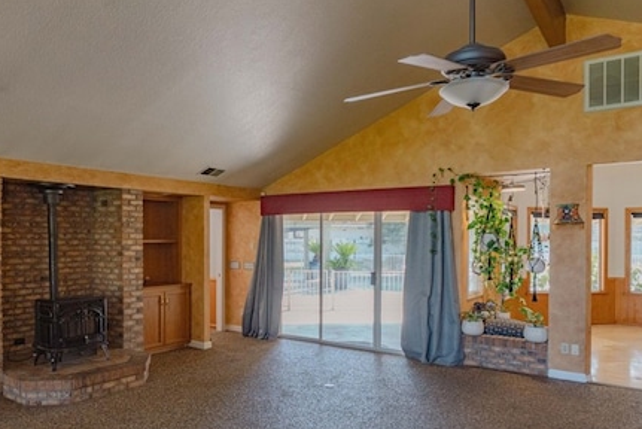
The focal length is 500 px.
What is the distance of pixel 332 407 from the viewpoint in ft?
15.7

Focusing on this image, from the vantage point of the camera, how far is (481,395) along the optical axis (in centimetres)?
529

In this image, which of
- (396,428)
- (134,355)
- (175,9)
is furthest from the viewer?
(134,355)

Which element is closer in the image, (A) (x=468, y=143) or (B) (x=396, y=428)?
(B) (x=396, y=428)

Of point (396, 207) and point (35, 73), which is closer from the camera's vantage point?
point (35, 73)

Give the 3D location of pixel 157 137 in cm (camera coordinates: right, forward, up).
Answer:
(-179, 534, 83)

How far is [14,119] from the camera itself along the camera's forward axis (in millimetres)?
4167

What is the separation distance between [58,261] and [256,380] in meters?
2.91

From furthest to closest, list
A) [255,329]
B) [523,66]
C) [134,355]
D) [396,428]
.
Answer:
1. [255,329]
2. [134,355]
3. [396,428]
4. [523,66]

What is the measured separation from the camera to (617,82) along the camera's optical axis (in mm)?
5837

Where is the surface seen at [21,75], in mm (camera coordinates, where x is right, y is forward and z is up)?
(-2290, 3667, 1066)

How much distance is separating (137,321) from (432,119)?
15.2ft

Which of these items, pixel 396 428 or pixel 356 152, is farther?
pixel 356 152

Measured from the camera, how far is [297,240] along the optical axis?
26.0ft

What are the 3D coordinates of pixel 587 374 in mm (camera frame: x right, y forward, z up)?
(2952, 5893, -1802)

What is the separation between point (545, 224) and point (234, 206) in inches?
213

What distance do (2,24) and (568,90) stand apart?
146 inches

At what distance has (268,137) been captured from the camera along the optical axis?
249 inches

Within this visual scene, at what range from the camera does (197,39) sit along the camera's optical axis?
13.1ft

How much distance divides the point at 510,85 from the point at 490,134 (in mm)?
3445

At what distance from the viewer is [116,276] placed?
6114 millimetres

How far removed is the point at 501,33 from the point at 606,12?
3.29ft

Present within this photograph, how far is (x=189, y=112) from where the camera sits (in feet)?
16.6
